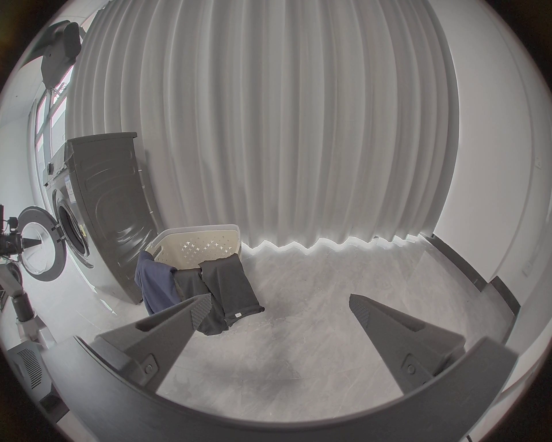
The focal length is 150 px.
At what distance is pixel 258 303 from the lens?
49.6 centimetres

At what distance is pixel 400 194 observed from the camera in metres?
0.853

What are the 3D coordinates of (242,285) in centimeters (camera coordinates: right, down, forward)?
(-10.8, 21.0, 45.3)

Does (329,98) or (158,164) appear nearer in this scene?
(329,98)

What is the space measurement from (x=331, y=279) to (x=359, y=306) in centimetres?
80.3

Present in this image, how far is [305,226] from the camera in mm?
973

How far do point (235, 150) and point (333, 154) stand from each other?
0.558 meters

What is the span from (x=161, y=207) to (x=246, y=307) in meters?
0.875

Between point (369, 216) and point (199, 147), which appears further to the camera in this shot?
point (369, 216)

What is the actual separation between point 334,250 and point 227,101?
1.148 m

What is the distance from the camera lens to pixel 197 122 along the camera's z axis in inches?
27.70

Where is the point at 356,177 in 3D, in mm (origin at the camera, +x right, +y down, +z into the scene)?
(465, -250, 790)

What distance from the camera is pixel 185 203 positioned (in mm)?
850

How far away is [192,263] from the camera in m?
0.691

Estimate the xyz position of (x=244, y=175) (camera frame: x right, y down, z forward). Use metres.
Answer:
(-0.173, -0.240, 0.775)

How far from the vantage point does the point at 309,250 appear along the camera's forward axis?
104.0cm

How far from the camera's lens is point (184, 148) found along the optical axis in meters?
0.727

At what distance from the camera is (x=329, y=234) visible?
105.5cm

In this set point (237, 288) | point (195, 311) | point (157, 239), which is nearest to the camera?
point (195, 311)

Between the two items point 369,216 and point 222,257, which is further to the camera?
point 369,216

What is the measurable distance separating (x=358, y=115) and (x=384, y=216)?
0.731 metres

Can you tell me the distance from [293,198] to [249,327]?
715 millimetres

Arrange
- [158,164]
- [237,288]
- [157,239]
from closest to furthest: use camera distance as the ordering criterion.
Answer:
[237,288], [157,239], [158,164]
